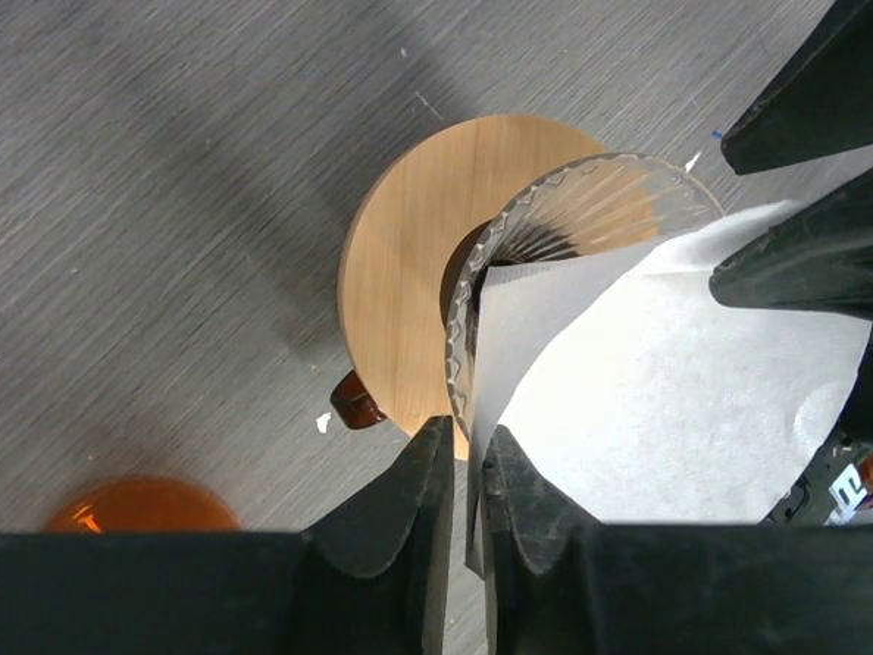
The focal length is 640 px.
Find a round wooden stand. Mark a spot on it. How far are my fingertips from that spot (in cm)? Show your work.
Where the fingertips would meet: pixel (463, 432), depth ≈ 14.9 cm
Round wooden stand: pixel (454, 179), depth ≈ 20.3 cm
Ahead = object depth - fingertip depth = 20.3 - 14.9 = 5.4 cm
Right of the fingertips ≈ -0.4 cm
Down from the fingertips ≈ -7.4 cm
Total distance = sqrt(ahead^2 + right^2 + down^2) = sqrt(5.4^2 + (-0.4)^2 + (-7.4)^2) = 9.2 cm
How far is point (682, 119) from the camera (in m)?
0.340
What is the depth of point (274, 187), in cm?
27.2
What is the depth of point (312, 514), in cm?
30.7
